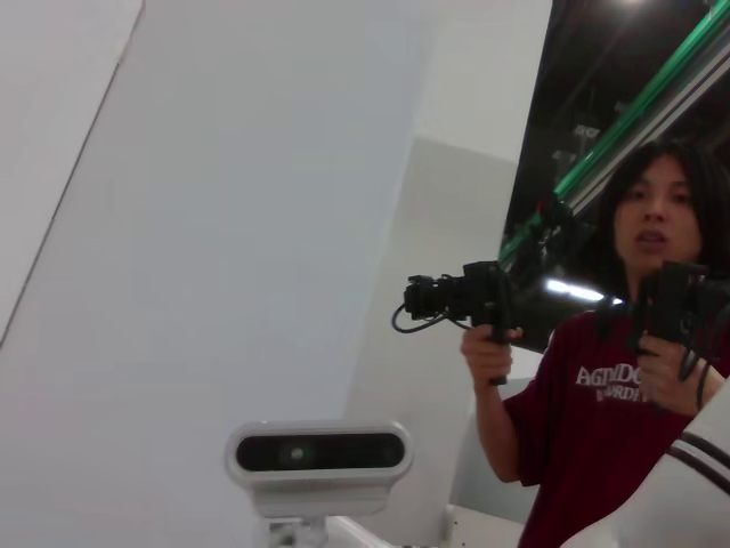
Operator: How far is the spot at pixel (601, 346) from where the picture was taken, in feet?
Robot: 3.7
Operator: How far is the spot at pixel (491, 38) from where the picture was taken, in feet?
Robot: 7.5
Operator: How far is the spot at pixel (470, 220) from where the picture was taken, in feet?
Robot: 6.8
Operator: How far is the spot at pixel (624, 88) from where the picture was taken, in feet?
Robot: 15.8
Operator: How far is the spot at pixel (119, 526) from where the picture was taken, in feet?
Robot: 2.5
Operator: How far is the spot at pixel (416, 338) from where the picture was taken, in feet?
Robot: 6.4
